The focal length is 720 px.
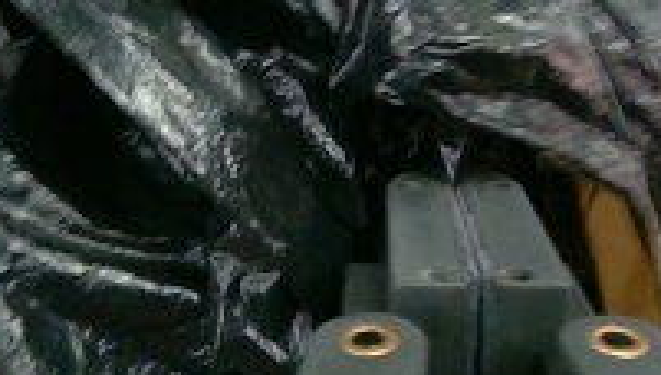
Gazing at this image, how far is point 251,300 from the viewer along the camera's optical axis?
0.355ft

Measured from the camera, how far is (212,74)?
11.4 cm

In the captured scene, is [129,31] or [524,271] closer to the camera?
[524,271]

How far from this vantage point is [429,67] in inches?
4.22

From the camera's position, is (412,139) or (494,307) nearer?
(494,307)

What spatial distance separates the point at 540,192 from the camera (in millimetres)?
128

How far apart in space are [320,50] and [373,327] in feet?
0.20

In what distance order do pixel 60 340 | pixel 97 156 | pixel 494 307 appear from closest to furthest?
pixel 494 307, pixel 60 340, pixel 97 156

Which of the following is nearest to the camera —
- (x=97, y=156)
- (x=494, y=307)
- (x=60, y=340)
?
(x=494, y=307)

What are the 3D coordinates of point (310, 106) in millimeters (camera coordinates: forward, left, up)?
(122, 3, 14)

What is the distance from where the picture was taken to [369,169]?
125mm

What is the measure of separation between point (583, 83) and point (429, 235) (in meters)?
0.04

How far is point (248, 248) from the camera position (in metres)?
0.11

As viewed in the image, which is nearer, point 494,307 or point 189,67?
point 494,307

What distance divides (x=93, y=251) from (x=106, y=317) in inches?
0.41

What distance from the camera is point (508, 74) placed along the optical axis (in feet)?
0.36

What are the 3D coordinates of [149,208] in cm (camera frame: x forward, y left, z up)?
(12.9, 3.2, -0.4)

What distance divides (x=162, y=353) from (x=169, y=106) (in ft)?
0.12

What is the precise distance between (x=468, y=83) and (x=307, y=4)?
31 millimetres

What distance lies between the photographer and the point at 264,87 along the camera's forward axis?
12.4cm

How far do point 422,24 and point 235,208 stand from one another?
0.04 metres

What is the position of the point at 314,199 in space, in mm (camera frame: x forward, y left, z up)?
(120, 2, -2)

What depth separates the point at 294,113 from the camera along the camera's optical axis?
12.3cm
